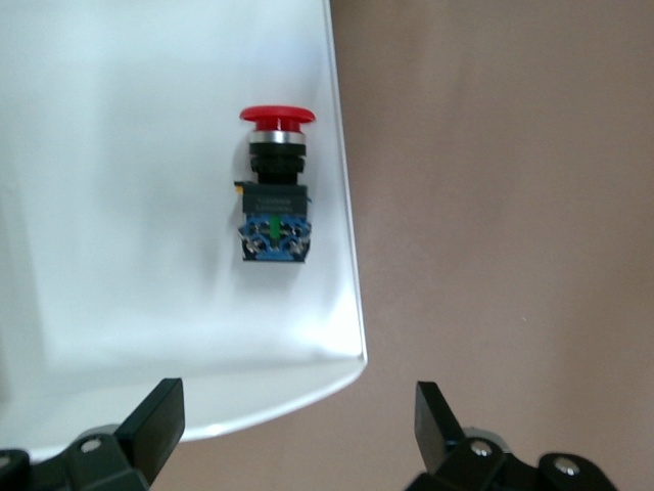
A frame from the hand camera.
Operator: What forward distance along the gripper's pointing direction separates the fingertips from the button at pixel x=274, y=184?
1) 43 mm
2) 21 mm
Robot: 1)
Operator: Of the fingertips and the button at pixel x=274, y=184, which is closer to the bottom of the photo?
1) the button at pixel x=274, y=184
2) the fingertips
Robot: 2)
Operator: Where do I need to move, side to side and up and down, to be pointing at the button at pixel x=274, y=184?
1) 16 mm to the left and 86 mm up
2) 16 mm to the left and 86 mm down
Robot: 1)
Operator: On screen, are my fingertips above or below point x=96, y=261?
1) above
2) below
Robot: 2)
